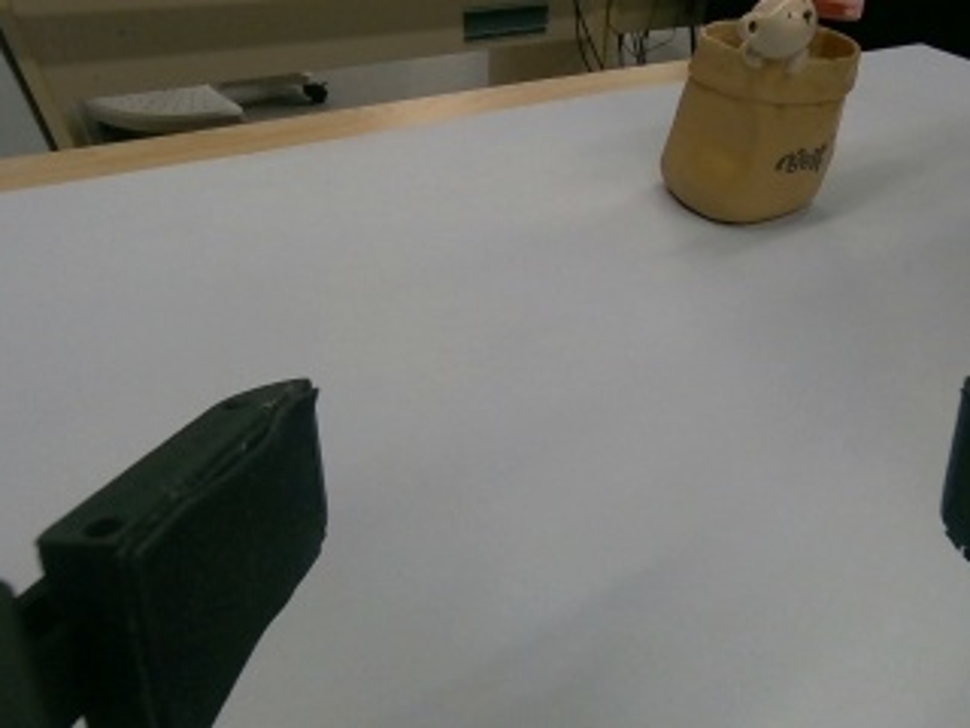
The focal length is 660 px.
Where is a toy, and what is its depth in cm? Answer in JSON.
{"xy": [780, 34], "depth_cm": 26.3}
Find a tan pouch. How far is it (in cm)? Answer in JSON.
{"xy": [759, 113], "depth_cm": 29.0}
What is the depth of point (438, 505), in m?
0.189
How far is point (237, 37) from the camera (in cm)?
124.7
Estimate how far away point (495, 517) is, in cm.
18.7
